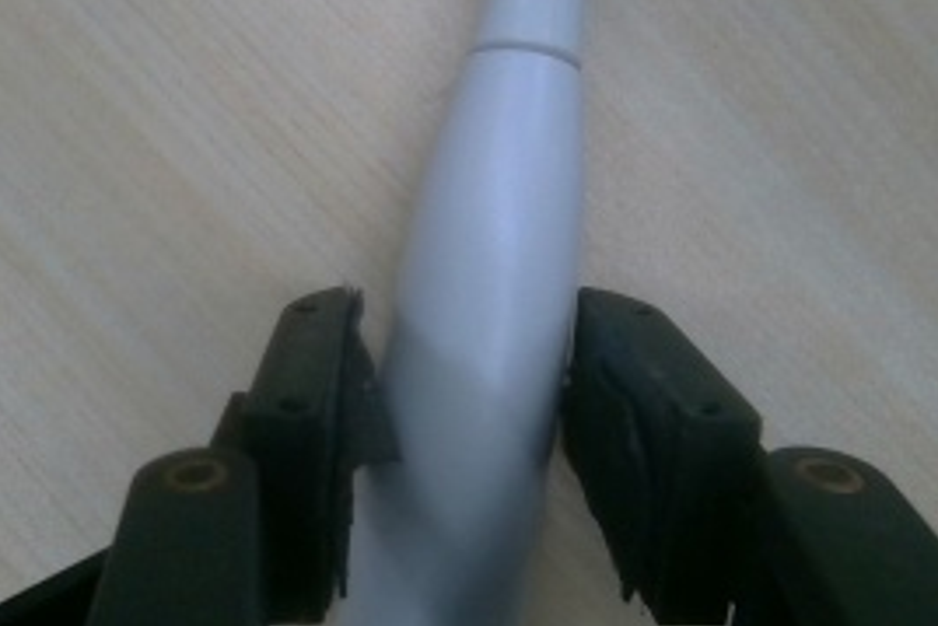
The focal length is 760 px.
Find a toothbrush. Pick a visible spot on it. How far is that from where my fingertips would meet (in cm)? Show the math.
Where the fingertips would meet: pixel (454, 341), depth: about 11.2 cm
Toothbrush: pixel (474, 354), depth: about 8.3 cm
Forward = object depth - fingertip depth = 8.3 - 11.2 = -2.9 cm
Right of the fingertips: about 0.0 cm
Down from the fingertips: about 0.0 cm
Distance = sqrt(forward^2 + right^2 + down^2) = sqrt((-2.9)^2 + 0.0^2 + 0.0^2) = 2.9 cm
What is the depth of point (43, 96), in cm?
12.4
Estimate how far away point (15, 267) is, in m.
0.124
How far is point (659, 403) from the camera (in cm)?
7.3
